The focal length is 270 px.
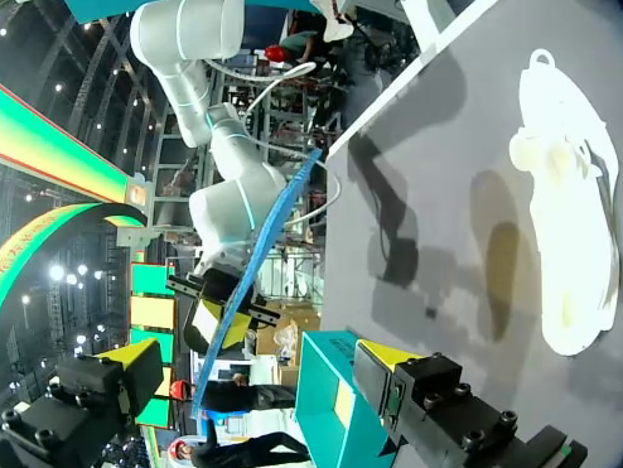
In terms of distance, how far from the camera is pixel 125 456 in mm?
3587

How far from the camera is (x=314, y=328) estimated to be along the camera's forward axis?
2931 millimetres

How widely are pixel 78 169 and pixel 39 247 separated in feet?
5.14

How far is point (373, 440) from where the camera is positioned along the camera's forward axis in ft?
1.28

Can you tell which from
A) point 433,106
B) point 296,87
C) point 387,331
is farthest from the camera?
point 296,87

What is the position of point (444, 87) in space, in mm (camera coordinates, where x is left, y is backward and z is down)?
(-258, -399, -271)

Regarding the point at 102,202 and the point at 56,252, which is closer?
the point at 56,252

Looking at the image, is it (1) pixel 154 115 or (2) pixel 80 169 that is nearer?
(2) pixel 80 169

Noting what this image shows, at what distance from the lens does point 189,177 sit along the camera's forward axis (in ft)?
7.28

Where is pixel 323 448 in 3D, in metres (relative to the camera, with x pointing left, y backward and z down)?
(-0.058, -0.541, 0.562)

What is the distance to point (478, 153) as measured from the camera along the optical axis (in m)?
0.34

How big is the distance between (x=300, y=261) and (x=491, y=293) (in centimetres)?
368.1

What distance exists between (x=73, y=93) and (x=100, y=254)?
11.752 feet

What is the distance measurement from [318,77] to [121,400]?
10.145 ft

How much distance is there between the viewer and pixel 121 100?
14.508ft

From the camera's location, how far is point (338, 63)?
2699 mm

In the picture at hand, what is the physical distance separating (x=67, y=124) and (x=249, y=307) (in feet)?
18.31

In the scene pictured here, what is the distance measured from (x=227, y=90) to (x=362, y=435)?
2.97m

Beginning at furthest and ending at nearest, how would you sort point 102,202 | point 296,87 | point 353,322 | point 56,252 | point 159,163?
point 102,202 → point 56,252 → point 296,87 → point 159,163 → point 353,322

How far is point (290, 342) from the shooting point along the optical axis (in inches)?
111.89

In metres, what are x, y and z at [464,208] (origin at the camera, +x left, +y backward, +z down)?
(-0.249, -0.379, -0.043)

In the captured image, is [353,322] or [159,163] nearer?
[353,322]

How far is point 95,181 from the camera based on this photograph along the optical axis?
12.276 ft
